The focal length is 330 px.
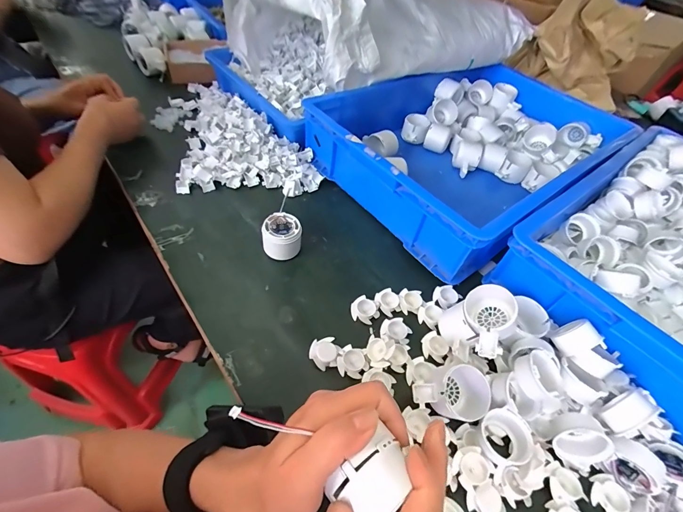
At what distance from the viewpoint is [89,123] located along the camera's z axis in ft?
1.732

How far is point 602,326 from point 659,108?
101.7cm

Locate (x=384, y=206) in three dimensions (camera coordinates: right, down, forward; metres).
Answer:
(0.074, -0.085, 0.569)

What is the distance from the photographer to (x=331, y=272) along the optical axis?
0.509 metres

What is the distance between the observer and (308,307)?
1.541ft

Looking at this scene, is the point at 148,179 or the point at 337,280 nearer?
the point at 337,280

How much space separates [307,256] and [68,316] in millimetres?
450

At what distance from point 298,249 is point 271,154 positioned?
0.220m

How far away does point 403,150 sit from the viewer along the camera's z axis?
79.0cm

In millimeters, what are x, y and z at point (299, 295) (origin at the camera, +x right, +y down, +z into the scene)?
(-61, 57, 480)

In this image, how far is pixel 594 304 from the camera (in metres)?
0.393

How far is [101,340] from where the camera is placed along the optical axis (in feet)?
2.339

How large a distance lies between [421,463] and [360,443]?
39mm

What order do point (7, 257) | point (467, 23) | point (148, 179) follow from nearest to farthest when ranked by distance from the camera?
point (7, 257) < point (148, 179) < point (467, 23)

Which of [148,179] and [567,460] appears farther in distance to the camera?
[148,179]

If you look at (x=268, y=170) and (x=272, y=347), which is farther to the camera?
(x=268, y=170)

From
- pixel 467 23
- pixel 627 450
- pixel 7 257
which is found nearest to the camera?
pixel 627 450

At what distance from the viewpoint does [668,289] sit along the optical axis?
0.493 meters

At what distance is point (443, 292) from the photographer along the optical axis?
0.504 metres

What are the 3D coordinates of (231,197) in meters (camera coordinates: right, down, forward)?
(-0.199, -0.105, 0.593)

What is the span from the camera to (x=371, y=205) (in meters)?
0.605

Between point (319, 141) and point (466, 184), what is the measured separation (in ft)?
1.093

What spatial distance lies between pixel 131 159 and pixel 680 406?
877 mm
